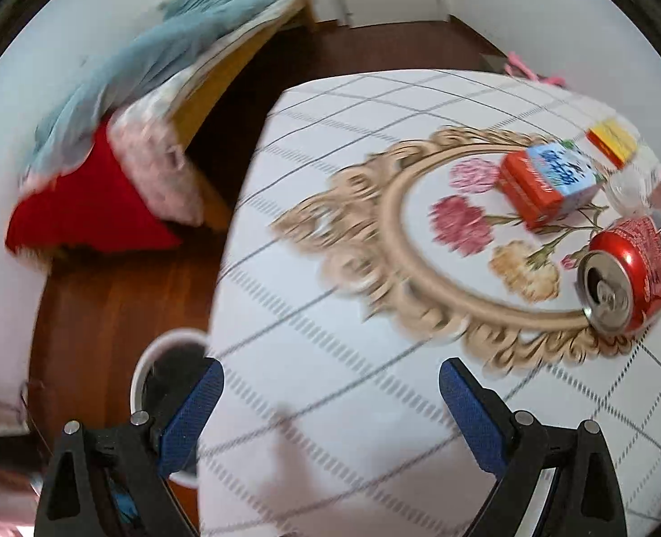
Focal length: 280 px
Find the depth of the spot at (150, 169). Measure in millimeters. Roughly 474 mm.
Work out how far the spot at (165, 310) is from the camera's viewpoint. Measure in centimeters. I'd say 74.7 cm.
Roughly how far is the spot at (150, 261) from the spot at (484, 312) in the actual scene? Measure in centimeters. 103.6 cm
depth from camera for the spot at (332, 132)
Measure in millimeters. About 238 mm from the camera.
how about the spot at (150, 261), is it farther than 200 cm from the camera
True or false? False.
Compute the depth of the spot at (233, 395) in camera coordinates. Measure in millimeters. Close to 152 mm.
